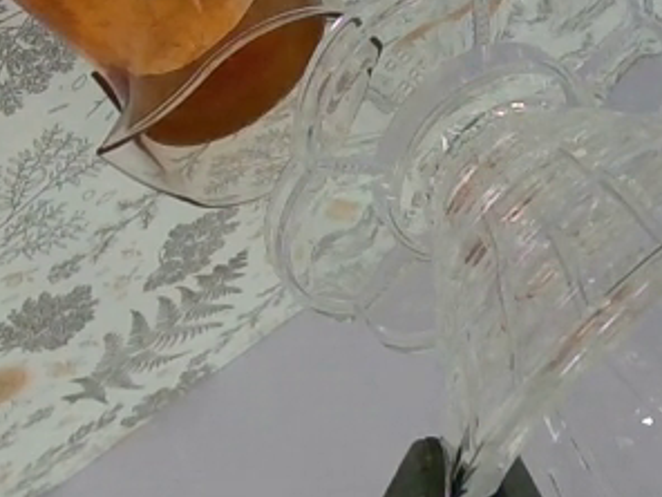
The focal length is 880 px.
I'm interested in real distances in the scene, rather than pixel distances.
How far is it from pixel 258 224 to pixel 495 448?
0.460 metres

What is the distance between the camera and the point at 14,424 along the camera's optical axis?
0.584 meters

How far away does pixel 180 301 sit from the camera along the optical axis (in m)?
0.592

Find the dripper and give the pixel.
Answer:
(640, 247)

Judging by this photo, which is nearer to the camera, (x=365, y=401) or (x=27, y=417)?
(x=27, y=417)

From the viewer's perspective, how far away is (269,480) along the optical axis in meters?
0.673

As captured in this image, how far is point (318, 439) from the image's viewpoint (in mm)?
678

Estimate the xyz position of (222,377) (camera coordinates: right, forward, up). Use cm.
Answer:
(-8.5, 71.2, -10.3)

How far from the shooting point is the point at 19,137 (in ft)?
1.312

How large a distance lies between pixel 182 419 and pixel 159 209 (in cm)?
25.9

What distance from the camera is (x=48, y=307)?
0.508 m

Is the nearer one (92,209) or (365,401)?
(92,209)

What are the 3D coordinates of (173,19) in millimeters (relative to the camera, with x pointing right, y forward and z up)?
(-39, 236, 57)

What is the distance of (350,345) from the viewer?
0.703 meters

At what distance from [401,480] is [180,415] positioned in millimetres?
613

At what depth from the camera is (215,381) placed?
0.712 meters

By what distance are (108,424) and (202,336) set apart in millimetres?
100

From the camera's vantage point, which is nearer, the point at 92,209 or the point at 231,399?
the point at 92,209
